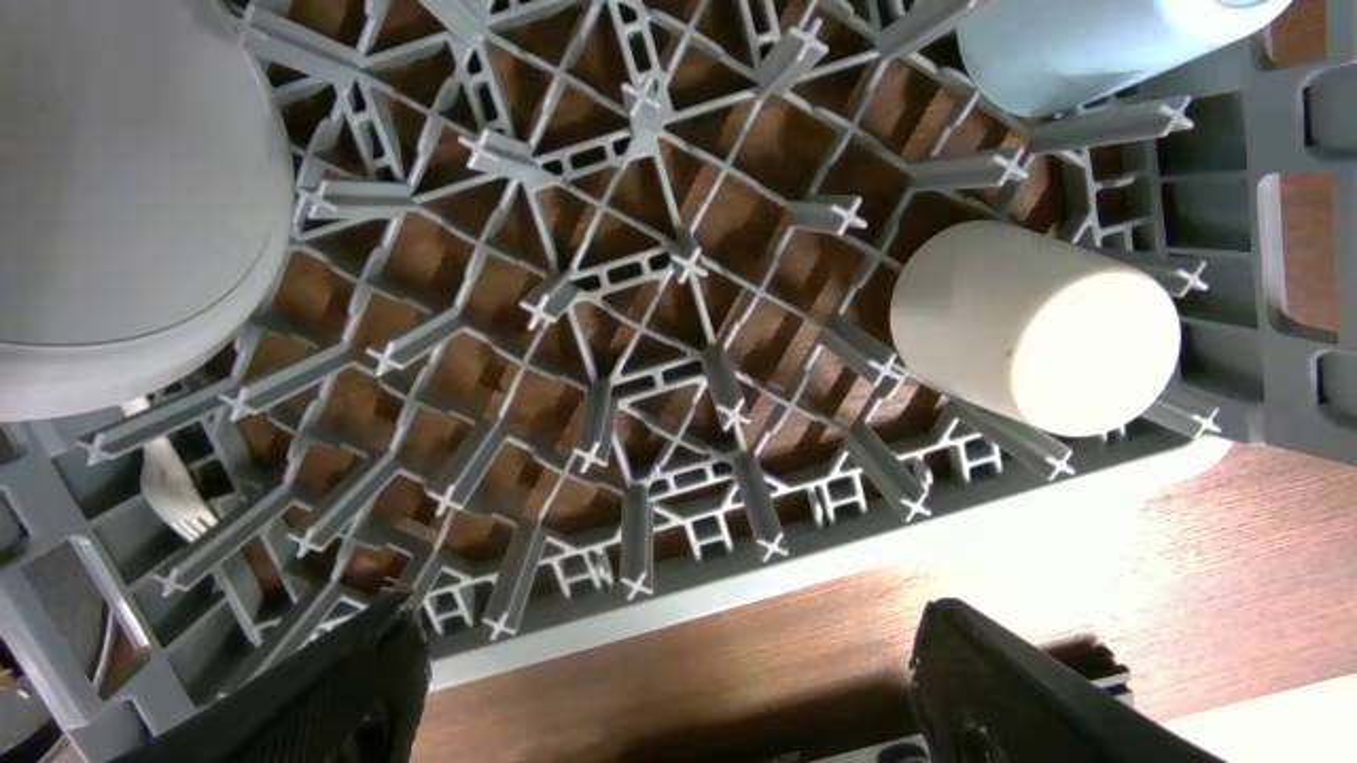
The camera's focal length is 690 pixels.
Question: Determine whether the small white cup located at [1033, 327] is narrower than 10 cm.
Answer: yep

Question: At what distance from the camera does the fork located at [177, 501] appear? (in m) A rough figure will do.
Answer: 0.30 m, roughly.

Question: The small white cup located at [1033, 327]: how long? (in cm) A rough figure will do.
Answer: Best guess, 10 cm.

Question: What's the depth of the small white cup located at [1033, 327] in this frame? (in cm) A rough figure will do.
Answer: I'd estimate 22 cm.

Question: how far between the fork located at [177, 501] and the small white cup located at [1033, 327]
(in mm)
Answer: approx 353 mm

